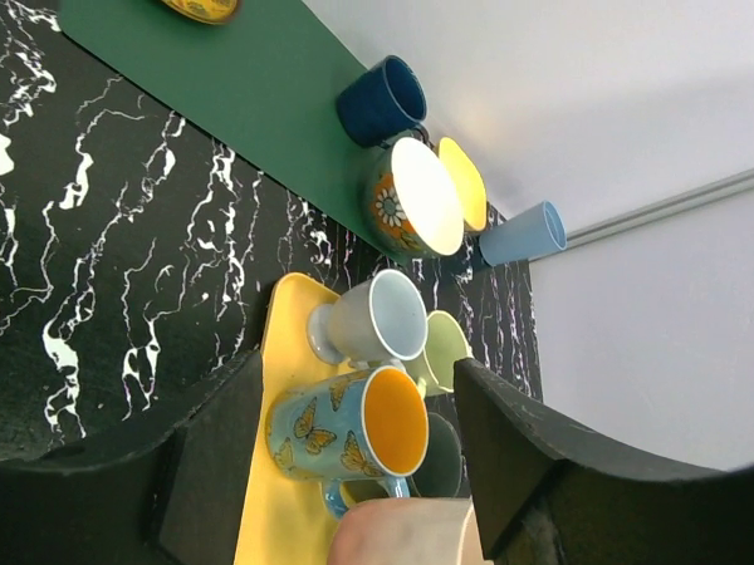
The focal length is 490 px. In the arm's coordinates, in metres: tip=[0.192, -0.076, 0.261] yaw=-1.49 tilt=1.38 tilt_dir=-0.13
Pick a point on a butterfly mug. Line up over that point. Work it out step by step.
Butterfly mug: pixel (328, 433)
Going straight down, the gripper lands at: (64, 445)
Gap right in the image ≈ 0.152 m
Gap up in the image ≈ 0.019 m
Image right, in the arm's axes = (cos(yaw), sin(yaw)) = (cos(-1.49), sin(-1.49)) = (0.081, -0.997)
Image up, in the arm's axes = (-sin(yaw), cos(yaw)) = (0.997, 0.081)
Move = gap right × image right + gap up × image up = 0.152 × (0.081, -0.997) + 0.019 × (0.997, 0.081) = (0.031, -0.150) m
New position = tip + move = (0.192, -0.076) + (0.031, -0.150) = (0.223, -0.226) m
Length of the move = √(0.031² + (-0.150)²) = 0.153 m
Already lined up (within 0.02 m)? 0.153 ≥ 0.02, so no
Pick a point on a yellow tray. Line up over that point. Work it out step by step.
Yellow tray: pixel (273, 529)
Going straight down, the gripper lands at: (64, 445)
Gap right in the image ≈ 0.171 m
Gap up in the image ≈ -0.048 m
Image right, in the arm's axes = (cos(yaw), sin(yaw)) = (cos(-1.49), sin(-1.49)) = (0.081, -0.997)
Image up, in the arm's axes = (-sin(yaw), cos(yaw)) = (0.997, 0.081)
Move = gap right × image right + gap up × image up = 0.171 × (0.081, -0.997) + (-0.048) × (0.997, 0.081) = (-0.034, -0.174) m
New position = tip + move = (0.192, -0.076) + (-0.034, -0.174) = (0.158, -0.250) m
Length of the move = √((-0.034)² + (-0.174)²) = 0.177 m
Already lined up (within 0.02 m)? 0.177 ≥ 0.02, so no
